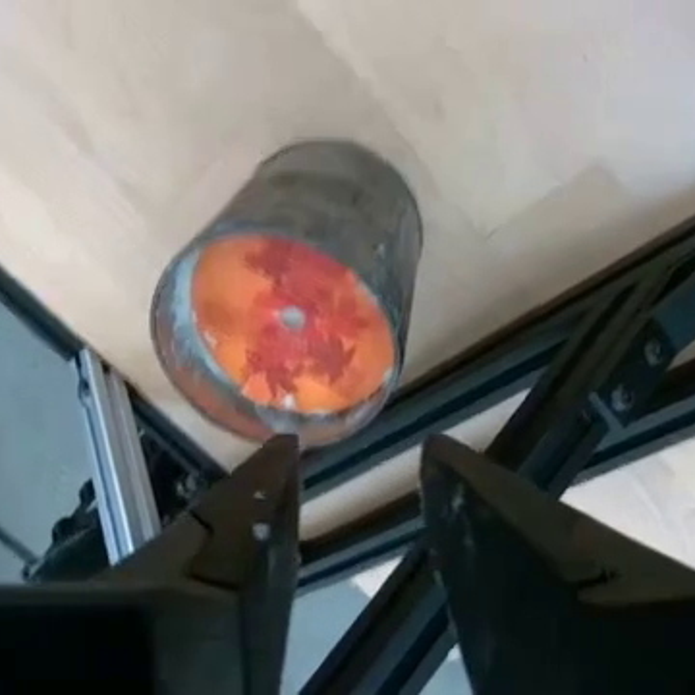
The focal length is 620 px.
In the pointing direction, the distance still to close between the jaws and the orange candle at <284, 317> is 7.6 cm.
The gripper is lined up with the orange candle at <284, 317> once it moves 1.4 cm to the left and 0.2 cm up.
